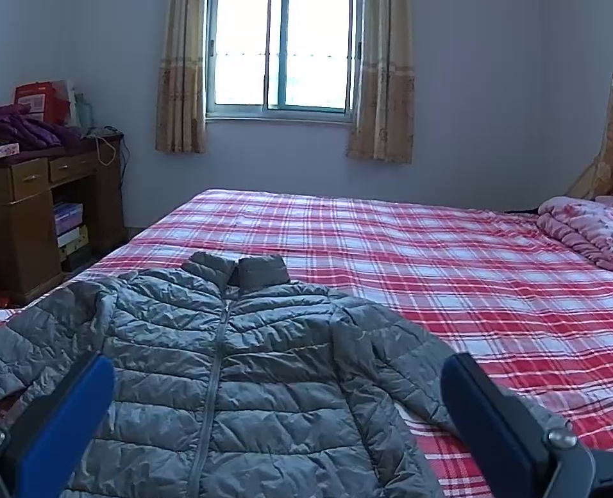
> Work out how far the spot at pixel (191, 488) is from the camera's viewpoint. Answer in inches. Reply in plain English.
From the lens, the spot at pixel (191, 488) is about 12.1 in away.
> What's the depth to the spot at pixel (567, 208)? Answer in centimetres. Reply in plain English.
Looking through the camera, the spot at pixel (567, 208) is about 127.0 cm away.
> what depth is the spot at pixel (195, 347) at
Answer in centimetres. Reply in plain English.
The spot at pixel (195, 347) lies at roughly 52.7 cm from the camera.
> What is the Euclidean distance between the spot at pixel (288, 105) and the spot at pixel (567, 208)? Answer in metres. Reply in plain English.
The estimated distance from the spot at pixel (567, 208) to the spot at pixel (288, 105) is 1.786 m.
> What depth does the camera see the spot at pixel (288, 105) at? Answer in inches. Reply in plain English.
The camera sees the spot at pixel (288, 105) at a depth of 95.6 in.
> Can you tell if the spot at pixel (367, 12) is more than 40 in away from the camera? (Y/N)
Y
